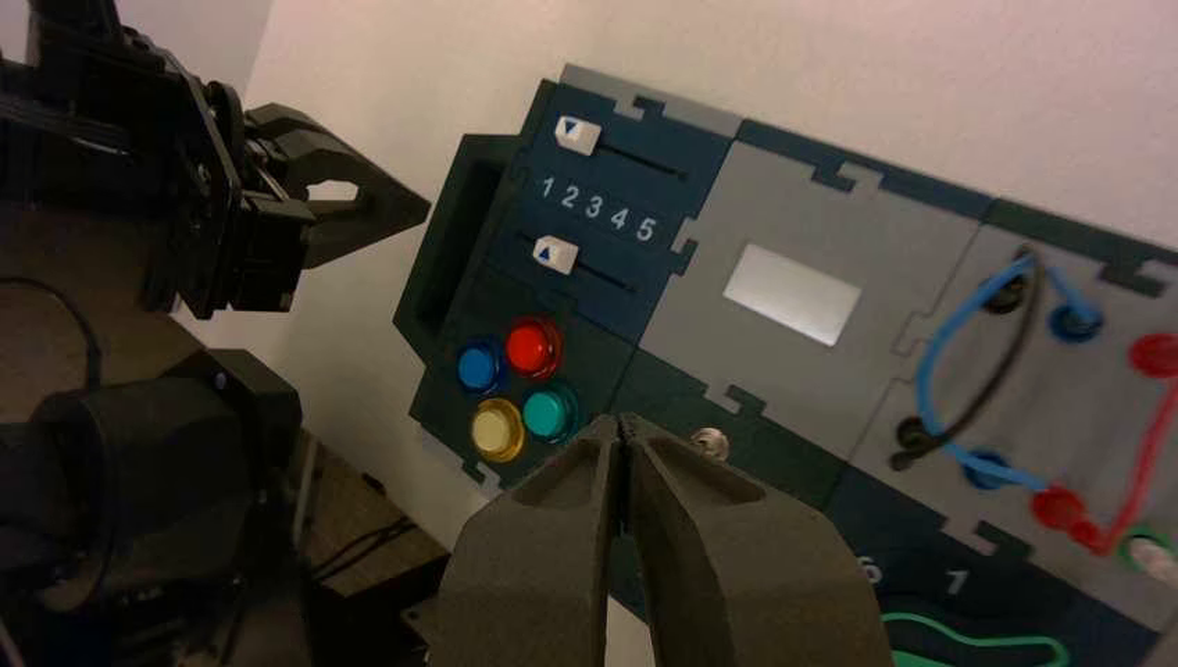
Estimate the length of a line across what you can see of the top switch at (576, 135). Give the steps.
Physical span ≈ 2.2 cm
Edge pixels: (555, 128), (597, 142)
Apparent span = √((597 − 555)² + (142 − 128)²) = 44 px
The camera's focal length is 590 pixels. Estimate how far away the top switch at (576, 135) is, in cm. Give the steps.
Depth = focal length × physical span / apparent span = 590 × 2.2 / 44 = 29.5 cm
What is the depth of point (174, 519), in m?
0.336
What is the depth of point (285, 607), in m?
0.373
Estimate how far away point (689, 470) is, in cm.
10.3
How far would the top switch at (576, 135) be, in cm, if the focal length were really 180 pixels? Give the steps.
Depth = focal length × physical span / apparent span = 180 × 2.2 / 44 = 9.0 cm
